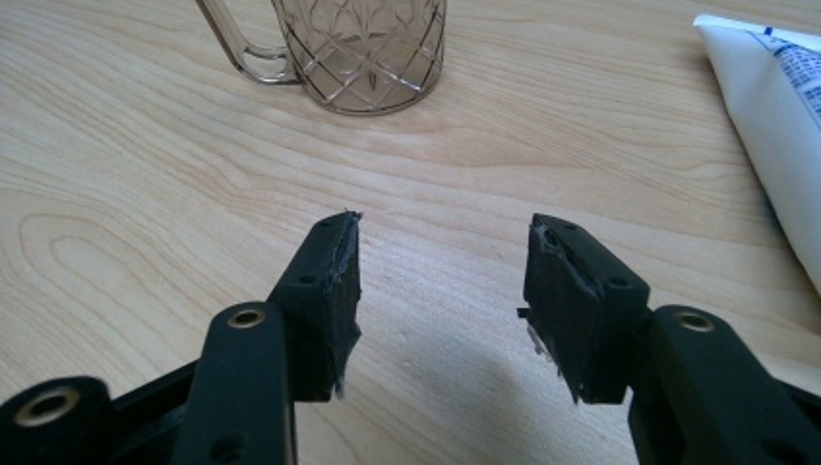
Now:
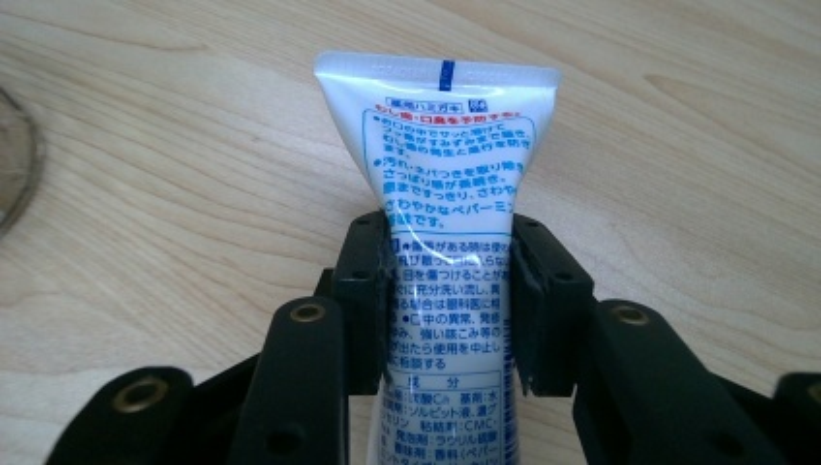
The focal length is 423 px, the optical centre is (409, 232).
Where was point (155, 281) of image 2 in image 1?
[532, 123]
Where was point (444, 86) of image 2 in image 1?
out of view
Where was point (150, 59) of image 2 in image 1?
[496, 24]
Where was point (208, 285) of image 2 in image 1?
[572, 126]
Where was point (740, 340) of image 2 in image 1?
out of view
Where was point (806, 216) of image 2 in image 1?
out of view
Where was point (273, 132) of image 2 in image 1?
[592, 55]
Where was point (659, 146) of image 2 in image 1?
out of view
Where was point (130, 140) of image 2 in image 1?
[494, 58]
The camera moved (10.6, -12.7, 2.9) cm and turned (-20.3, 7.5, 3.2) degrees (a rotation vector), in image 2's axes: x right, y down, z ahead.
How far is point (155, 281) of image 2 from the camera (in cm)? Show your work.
In image 1: (532, 123)
Lens distortion: small
Without the rotation = (532, 123) rotated by (20.3, -7.5, -3.2) degrees = (478, -61)
Disparity in y = -61 - 281 = -342 px
Pixels from centre = -61 - 232 = -293 px
Depth = (focal length * move down - pixels from centre * move ahead) / disparity = (423 * (-12.7) - (-293) * 2.9) / (-342) = (-5372.1 - (-849.7)) / (-342) = -4522.4 / (-342) = 13.2 cm
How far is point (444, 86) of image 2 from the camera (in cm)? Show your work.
In image 1: out of view, so can't triangulate
Depth by eye ≈ 9.1 cm
